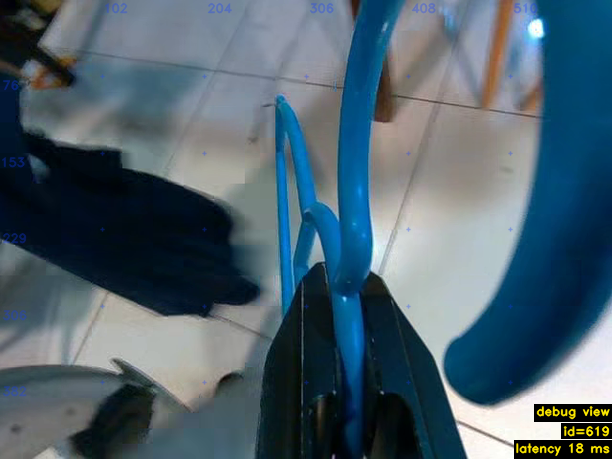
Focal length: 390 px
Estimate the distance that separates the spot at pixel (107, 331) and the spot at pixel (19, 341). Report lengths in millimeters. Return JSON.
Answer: {"result_mm": 252}
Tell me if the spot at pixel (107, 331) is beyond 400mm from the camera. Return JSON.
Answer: {"result": true}
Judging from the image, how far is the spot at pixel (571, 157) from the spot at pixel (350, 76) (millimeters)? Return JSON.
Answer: {"result_mm": 42}
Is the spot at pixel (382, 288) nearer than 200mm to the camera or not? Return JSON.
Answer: {"result": true}
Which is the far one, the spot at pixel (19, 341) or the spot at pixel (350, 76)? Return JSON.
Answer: {"result": "spot at pixel (19, 341)"}
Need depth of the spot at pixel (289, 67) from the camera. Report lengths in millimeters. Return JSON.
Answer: {"result_mm": 1071}
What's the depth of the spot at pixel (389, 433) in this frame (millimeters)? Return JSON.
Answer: {"result_mm": 66}
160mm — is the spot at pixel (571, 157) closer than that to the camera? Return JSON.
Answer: {"result": true}
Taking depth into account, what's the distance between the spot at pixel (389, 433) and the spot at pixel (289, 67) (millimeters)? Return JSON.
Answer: {"result_mm": 1112}
